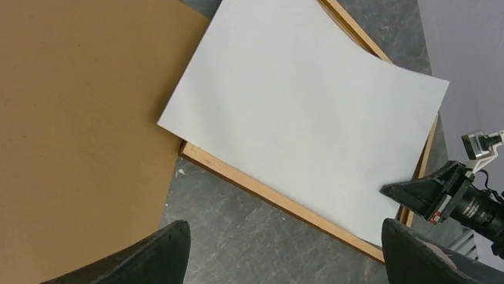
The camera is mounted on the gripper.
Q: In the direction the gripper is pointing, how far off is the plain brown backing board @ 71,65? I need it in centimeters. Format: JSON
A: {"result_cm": 21.9}
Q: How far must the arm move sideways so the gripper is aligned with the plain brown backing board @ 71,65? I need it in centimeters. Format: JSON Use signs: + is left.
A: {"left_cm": 21.1}
